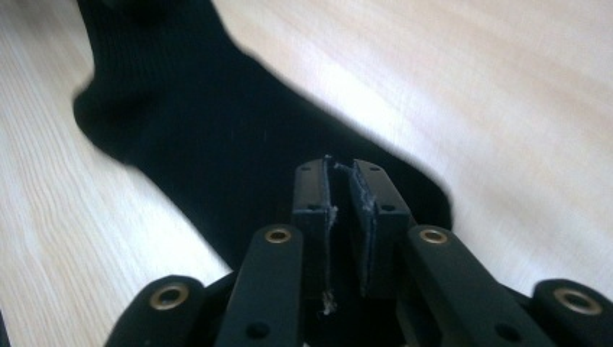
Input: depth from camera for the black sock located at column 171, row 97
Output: ~6.2 in
